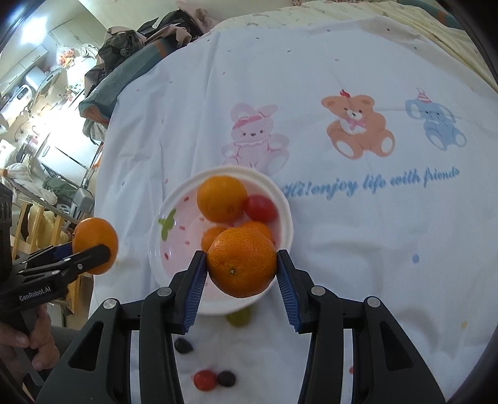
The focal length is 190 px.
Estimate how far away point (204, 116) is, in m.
0.346
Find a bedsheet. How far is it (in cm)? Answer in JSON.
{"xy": [384, 170], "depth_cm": 18.7}
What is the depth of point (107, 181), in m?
0.373
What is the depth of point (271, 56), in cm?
36.3
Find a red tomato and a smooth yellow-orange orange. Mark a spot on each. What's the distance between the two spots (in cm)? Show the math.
Red tomato: at (258, 206), depth ≈ 21.8 cm
Smooth yellow-orange orange: at (241, 255), depth ≈ 10.4 cm
Gap across the image ≈ 3.3 cm
Depth gap = 21.8 - 10.4 = 11.4 cm
Total distance = sqrt(gap across the image^2 + depth gap^2) = sqrt(3.3^2 + 11.4^2) = 11.9 cm
